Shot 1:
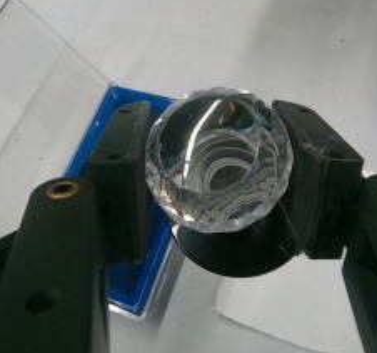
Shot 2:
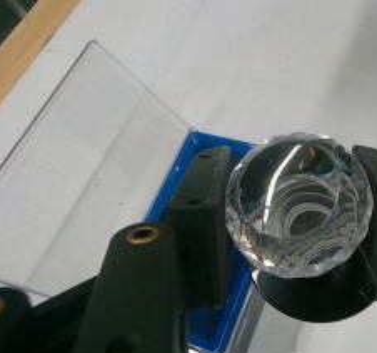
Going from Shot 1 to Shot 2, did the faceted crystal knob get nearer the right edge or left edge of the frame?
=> right edge
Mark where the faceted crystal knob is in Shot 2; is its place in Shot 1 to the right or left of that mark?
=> left
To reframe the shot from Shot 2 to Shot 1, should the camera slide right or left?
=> right
